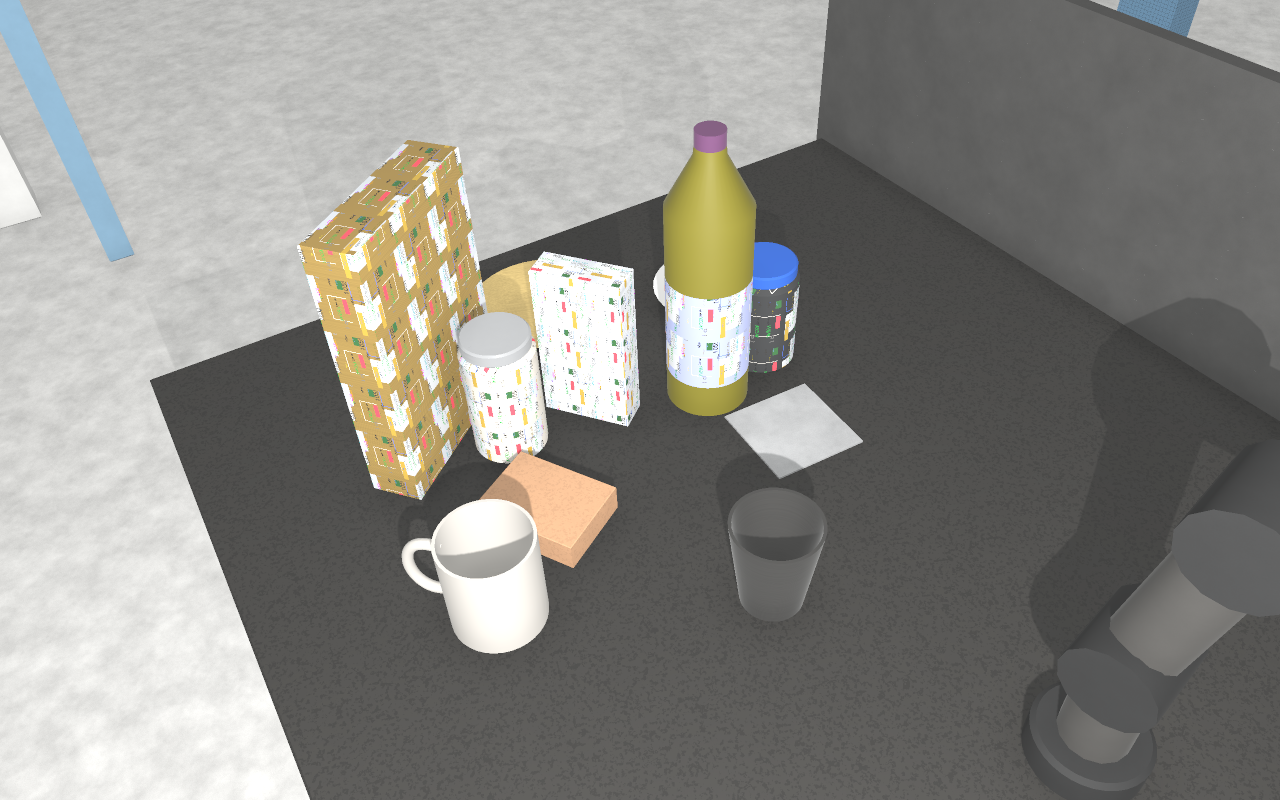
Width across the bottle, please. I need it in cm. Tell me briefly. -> About 8.4 cm.
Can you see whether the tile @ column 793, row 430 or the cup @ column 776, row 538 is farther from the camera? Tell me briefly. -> the tile
